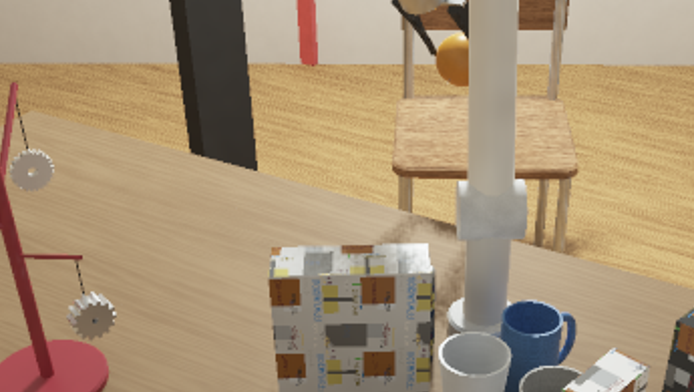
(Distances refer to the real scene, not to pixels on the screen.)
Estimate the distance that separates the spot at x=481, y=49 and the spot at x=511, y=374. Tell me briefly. Around 0.358 m.
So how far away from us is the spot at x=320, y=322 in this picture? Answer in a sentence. The camera is 1.021 m from the spot at x=320, y=322.
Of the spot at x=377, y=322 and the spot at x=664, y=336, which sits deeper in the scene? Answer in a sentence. The spot at x=664, y=336 sits farther back.
